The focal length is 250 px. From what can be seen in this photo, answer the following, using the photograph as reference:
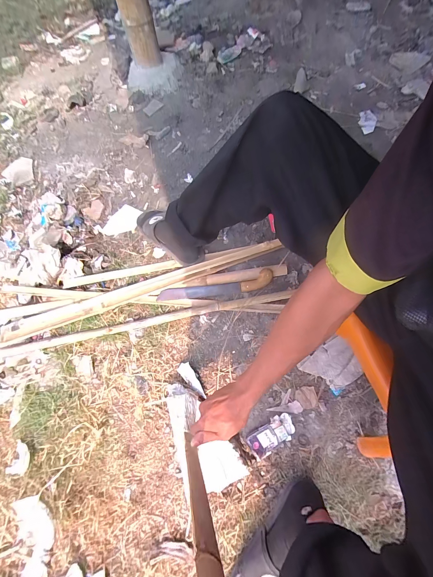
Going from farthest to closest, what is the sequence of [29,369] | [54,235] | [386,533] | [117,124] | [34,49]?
[34,49]
[117,124]
[54,235]
[29,369]
[386,533]

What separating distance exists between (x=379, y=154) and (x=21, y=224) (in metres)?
1.296

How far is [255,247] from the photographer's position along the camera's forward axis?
0.727 meters

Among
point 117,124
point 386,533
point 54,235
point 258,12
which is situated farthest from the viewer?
point 258,12

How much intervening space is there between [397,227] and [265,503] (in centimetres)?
60.9

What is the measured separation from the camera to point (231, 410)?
0.411 meters

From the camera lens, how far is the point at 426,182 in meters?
0.197

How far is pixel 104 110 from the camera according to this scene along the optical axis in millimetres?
1085

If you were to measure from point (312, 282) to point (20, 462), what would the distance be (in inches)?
30.48

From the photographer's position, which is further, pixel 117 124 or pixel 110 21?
pixel 110 21

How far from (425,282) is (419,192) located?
140 millimetres

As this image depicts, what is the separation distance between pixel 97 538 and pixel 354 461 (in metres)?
0.582

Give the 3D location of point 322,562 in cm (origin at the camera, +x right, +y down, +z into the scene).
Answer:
(13.4, 34.6, 32.0)

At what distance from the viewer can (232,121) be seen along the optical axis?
0.994m

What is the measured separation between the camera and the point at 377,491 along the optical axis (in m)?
0.553

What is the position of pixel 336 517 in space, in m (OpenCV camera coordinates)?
(0.253, 0.484, 0.537)

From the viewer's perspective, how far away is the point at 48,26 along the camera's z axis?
1.531 metres

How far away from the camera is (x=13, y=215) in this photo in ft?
2.936

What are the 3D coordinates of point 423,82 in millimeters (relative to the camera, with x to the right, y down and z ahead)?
(820, -813, 1004)

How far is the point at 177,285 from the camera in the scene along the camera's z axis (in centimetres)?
71.8

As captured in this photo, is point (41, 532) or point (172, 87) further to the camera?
point (172, 87)

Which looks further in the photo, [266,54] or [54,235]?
[266,54]

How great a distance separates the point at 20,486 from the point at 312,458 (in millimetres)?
670
